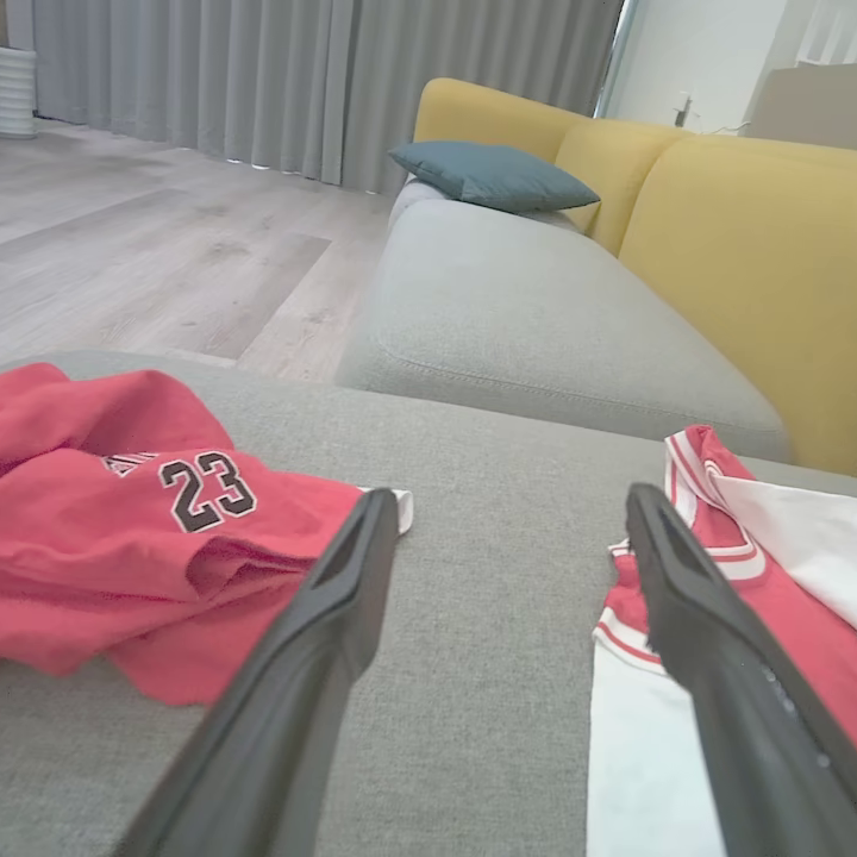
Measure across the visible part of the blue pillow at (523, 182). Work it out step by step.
True size ≈ 65.3 cm
Opposite edges: (389, 152), (598, 199)
Apparent size = √((598 − 389)² + (199 − 152)²) = 214 px
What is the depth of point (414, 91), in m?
3.241
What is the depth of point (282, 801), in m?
0.060
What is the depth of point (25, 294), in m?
1.260
